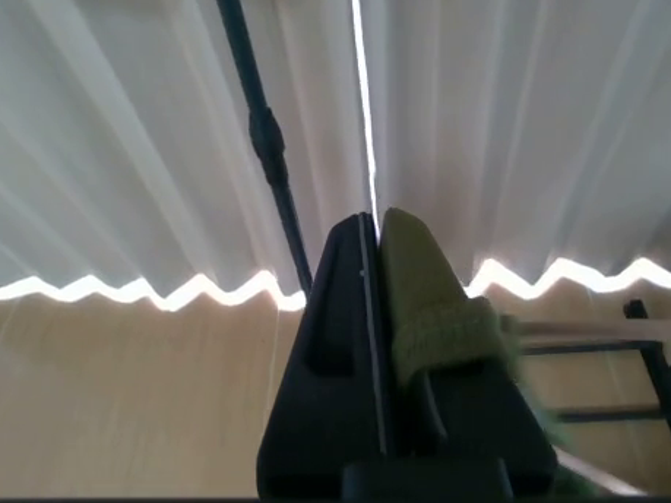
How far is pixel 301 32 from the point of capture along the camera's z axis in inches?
27.78

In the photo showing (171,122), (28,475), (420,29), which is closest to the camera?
(420,29)

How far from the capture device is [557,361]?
1.110 metres

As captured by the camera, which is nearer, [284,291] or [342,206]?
[342,206]

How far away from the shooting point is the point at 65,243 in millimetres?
1179

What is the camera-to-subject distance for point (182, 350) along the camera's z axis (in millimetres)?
1237

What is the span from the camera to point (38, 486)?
108.7cm

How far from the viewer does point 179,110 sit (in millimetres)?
836

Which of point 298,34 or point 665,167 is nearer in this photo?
point 298,34

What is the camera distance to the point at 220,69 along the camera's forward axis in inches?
29.17

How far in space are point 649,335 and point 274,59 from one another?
40.26 inches

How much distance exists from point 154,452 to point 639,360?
1.142m

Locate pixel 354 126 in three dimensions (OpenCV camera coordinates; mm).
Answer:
(32, -218, 829)

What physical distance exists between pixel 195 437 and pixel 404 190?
0.740 metres

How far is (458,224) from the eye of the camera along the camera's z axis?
40.53 inches

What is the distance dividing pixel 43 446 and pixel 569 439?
121.3cm

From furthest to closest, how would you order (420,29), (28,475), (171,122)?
1. (28,475)
2. (171,122)
3. (420,29)

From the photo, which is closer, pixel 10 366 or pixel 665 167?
pixel 665 167

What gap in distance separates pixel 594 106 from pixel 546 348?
23.27 inches

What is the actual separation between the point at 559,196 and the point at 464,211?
0.186m

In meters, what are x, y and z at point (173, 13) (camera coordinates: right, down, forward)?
(-0.234, -0.343, 0.685)

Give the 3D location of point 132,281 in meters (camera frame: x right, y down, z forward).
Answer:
(-0.562, 0.082, 1.318)

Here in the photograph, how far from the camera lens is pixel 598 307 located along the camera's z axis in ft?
3.804
